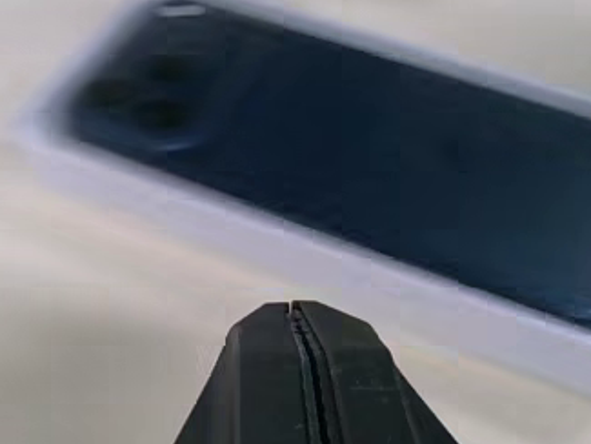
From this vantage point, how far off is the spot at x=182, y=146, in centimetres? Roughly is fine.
18 cm from the camera.
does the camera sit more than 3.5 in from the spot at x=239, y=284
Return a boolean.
true
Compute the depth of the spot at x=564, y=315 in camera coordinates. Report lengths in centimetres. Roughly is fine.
It's 17 cm away.
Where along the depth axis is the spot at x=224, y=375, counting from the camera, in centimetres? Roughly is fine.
Approximately 8 cm.
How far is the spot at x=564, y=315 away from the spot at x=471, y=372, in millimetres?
roughly 24 mm
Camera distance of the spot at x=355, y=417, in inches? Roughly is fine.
Roughly 3 in.
